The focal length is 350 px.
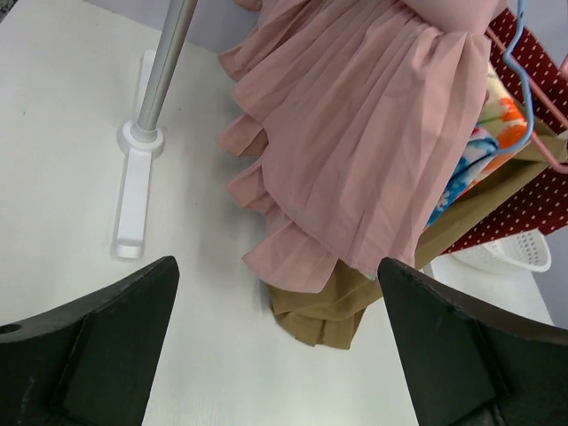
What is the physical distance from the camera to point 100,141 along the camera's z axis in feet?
1.533

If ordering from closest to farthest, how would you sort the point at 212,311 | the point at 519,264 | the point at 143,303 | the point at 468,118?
the point at 143,303, the point at 468,118, the point at 212,311, the point at 519,264

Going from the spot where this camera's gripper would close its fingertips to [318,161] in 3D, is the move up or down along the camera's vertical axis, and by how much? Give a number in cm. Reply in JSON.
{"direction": "up", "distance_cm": 6.5}

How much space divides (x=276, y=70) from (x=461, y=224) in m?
0.265

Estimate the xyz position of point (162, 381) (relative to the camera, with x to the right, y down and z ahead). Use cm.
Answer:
(-13.1, 17.6, 36.7)

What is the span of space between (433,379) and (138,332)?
0.289ft

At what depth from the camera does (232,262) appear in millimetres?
470

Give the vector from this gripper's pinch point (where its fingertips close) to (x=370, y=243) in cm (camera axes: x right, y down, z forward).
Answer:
(6.7, 0.2, 11.6)

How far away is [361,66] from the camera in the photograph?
0.838 feet

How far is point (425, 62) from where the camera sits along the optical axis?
21.8 centimetres

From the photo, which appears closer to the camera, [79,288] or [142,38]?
[79,288]

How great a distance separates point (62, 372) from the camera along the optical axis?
0.229 feet

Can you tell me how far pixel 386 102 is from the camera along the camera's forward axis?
22.9 cm

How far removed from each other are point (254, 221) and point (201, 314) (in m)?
0.159

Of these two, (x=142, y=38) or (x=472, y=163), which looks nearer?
(x=472, y=163)

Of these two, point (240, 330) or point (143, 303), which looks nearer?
point (143, 303)

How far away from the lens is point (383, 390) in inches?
18.83

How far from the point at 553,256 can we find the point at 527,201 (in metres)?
0.548

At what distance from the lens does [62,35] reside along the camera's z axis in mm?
524

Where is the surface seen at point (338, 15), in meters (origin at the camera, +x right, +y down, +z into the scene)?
(0.047, -0.178, 0.303)

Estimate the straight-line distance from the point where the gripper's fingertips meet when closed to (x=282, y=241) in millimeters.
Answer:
199

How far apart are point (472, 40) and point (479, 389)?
0.216 meters

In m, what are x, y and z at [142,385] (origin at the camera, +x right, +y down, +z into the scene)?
(-0.046, 0.054, 0.109)

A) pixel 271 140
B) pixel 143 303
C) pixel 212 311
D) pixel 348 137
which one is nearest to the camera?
pixel 143 303

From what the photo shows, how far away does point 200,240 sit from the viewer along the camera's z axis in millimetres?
464

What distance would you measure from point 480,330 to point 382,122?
184 mm

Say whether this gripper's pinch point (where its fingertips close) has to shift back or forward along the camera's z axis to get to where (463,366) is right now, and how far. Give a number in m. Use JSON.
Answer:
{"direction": "back", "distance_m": 0.069}
